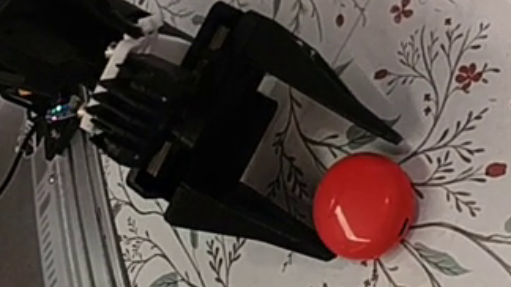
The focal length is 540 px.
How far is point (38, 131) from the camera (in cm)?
59.5
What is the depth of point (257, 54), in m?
0.237
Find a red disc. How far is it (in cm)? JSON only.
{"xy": [366, 199], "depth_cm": 22.5}
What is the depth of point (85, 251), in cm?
42.4
